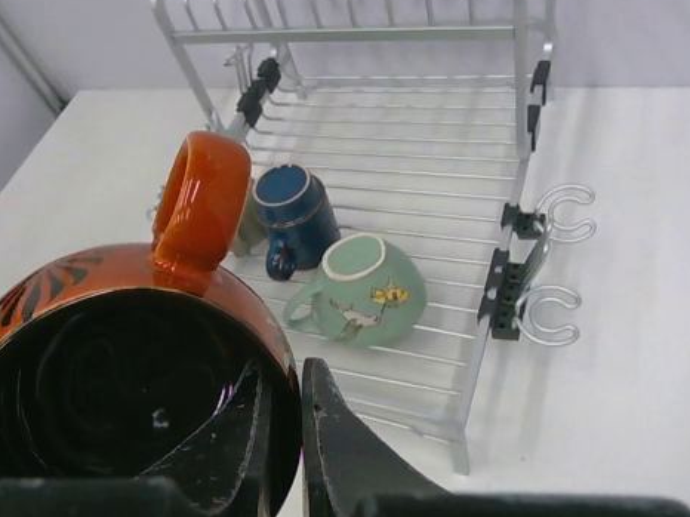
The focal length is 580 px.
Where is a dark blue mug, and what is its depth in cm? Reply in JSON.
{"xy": [293, 211], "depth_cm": 47.0}
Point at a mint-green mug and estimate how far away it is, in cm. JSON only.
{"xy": [366, 294], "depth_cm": 43.0}
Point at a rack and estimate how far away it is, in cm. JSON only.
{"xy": [418, 153], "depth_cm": 62.7}
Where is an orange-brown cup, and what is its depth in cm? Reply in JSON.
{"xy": [197, 218], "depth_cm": 11.6}
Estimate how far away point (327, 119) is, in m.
0.702
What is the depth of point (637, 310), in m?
0.461
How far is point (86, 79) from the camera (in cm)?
88.5
